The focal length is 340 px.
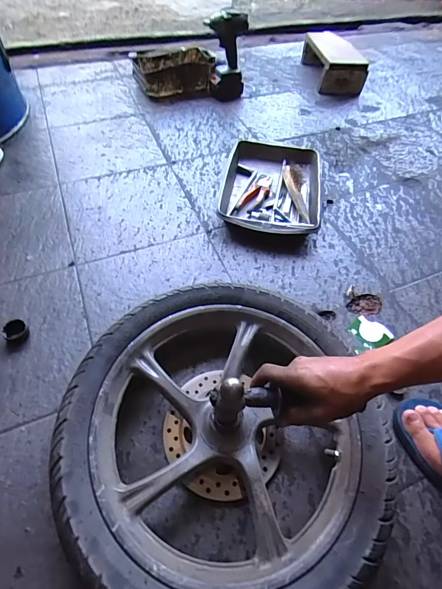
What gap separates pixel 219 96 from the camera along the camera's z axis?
3.891 feet

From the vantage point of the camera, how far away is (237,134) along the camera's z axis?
1.030 metres

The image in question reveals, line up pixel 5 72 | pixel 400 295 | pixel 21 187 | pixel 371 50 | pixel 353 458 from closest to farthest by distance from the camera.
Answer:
pixel 353 458, pixel 400 295, pixel 21 187, pixel 5 72, pixel 371 50

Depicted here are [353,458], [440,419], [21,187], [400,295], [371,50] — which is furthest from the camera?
[371,50]

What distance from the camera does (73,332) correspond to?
627 millimetres

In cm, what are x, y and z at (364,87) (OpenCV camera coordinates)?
(52.8, -76.1, 119.8)

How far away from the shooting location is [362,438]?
18.76 inches

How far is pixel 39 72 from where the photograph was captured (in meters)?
1.238

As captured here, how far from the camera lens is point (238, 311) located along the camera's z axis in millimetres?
586

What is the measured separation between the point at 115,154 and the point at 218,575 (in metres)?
0.956

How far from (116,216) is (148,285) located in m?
0.229

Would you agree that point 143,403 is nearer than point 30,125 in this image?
Yes

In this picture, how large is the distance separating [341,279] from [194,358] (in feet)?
1.153

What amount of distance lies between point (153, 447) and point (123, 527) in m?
0.123

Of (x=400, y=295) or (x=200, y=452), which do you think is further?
(x=400, y=295)

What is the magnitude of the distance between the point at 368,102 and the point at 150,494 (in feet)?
4.355

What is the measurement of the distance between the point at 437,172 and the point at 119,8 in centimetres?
198.2

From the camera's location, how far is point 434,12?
1.975 meters

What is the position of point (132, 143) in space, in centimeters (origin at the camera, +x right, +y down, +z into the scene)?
(-26.4, -45.2, 98.4)

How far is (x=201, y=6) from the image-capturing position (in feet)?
6.566

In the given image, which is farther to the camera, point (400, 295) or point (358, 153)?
point (358, 153)

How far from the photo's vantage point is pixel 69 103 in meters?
1.110

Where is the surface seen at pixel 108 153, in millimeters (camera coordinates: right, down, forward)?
(-325, -410, 955)
